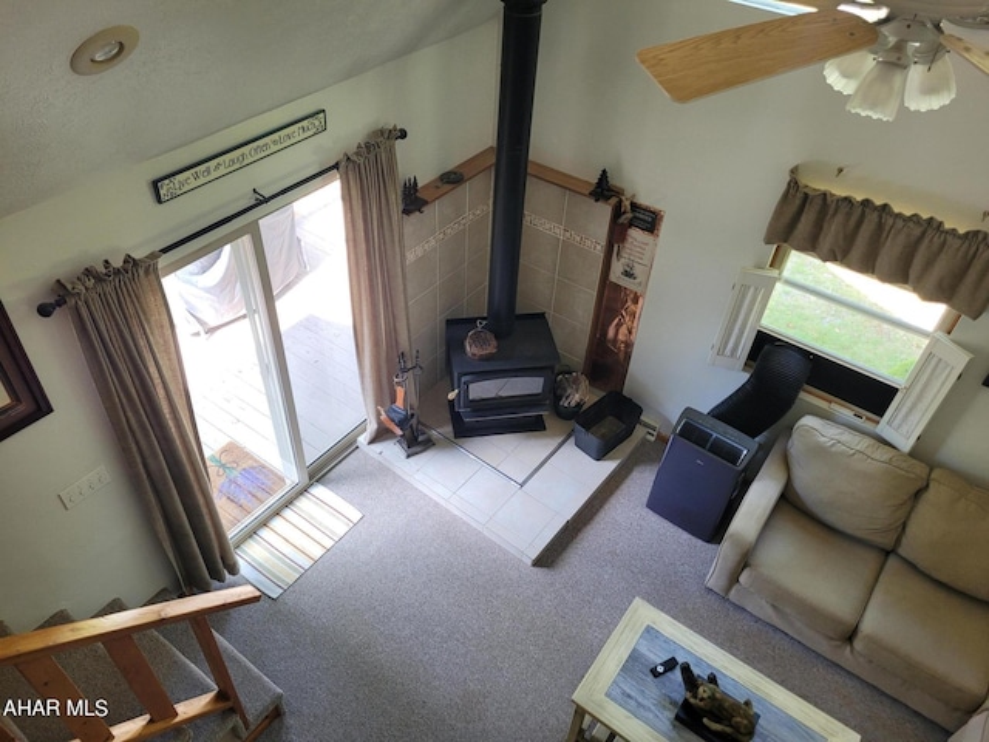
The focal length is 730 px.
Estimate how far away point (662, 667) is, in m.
3.359
